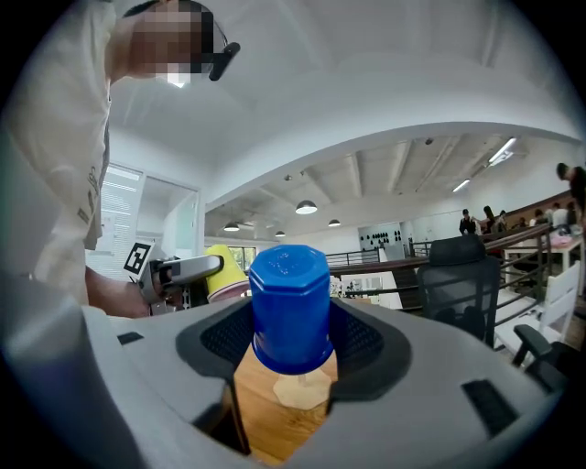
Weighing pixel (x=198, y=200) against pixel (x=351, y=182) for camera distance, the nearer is pixel (x=198, y=200).
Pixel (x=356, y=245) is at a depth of 638 centimetres.
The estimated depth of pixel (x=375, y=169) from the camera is 417 centimetres.
